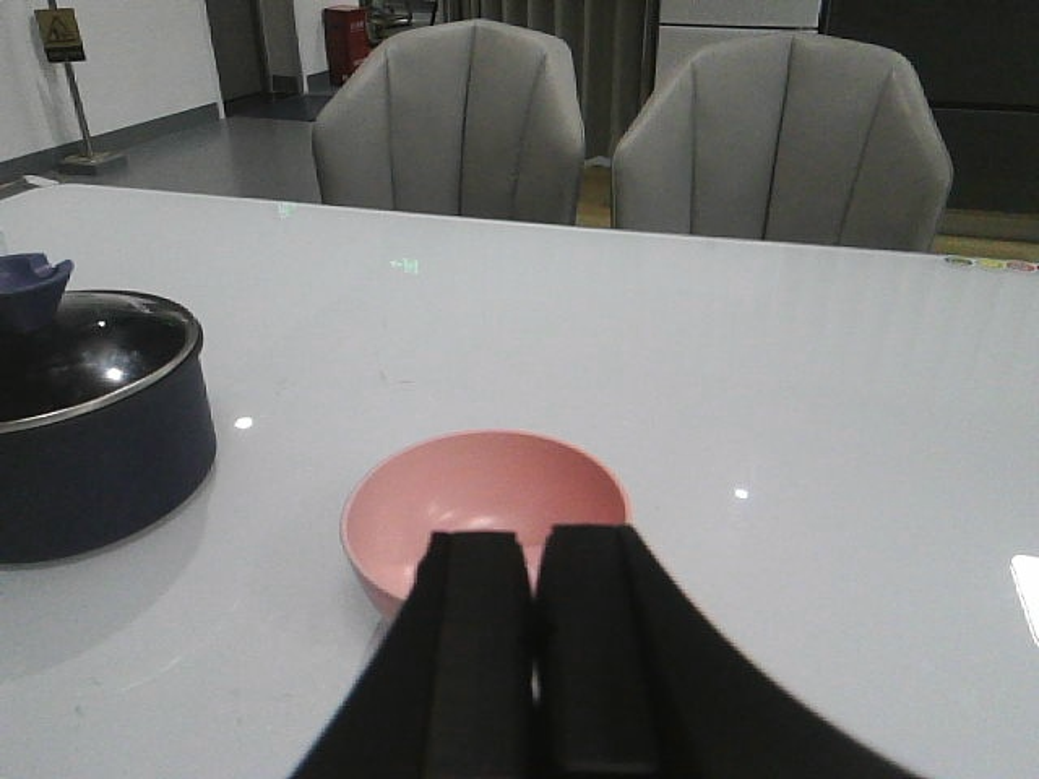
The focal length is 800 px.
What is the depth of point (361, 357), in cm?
63.9
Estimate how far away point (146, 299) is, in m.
0.516
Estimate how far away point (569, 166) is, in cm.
125.6
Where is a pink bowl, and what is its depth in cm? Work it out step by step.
Pixel: (484, 489)
Edges: (342, 543), (618, 482)
Apparent size = √((618 − 342)² + (543 − 482)²) = 283 px
True size ≈ 13.7 cm
Depth = focal length × true size ÷ apparent size = 800 × 13.7 ÷ 283 = 38.7 cm
